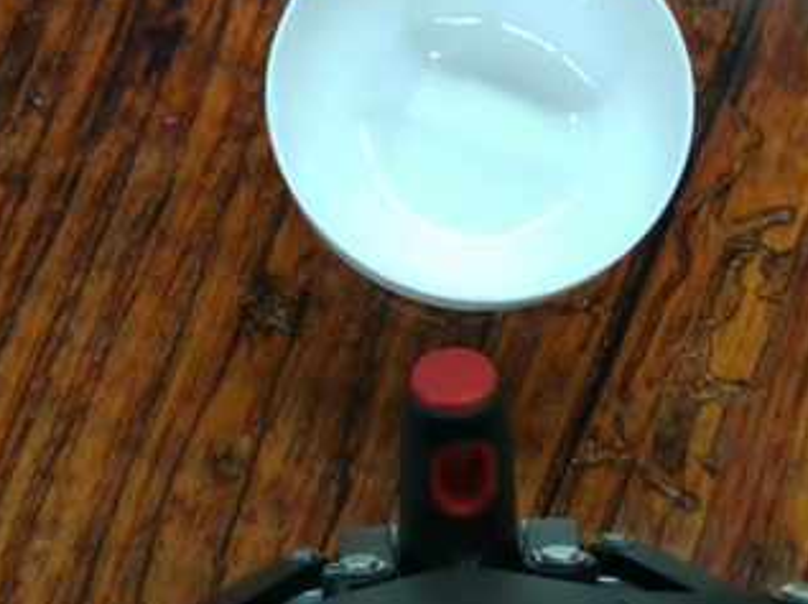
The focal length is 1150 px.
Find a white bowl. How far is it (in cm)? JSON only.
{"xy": [480, 80], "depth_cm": 48.0}
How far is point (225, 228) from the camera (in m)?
0.47
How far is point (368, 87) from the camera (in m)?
0.46
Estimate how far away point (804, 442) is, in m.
0.47
